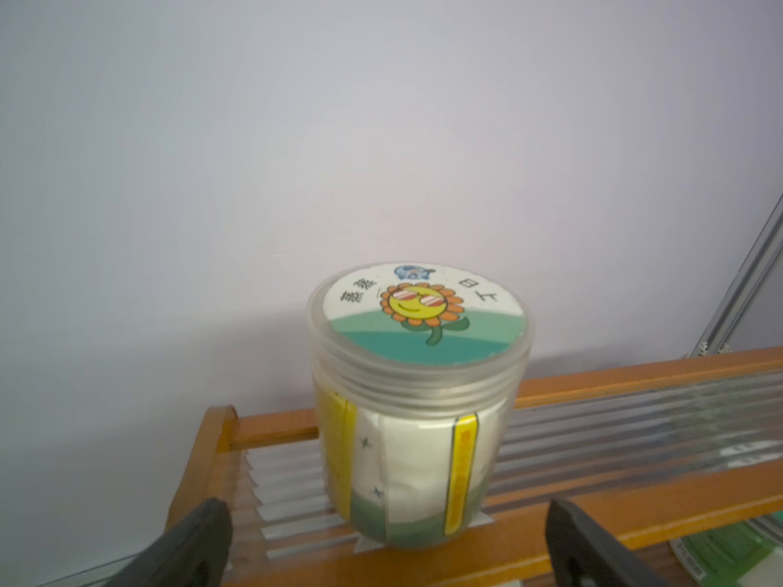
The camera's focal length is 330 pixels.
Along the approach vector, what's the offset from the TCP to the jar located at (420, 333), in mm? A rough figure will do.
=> Roughly 33 mm
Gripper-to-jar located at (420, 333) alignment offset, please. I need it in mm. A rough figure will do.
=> 12 mm right; 35 mm up
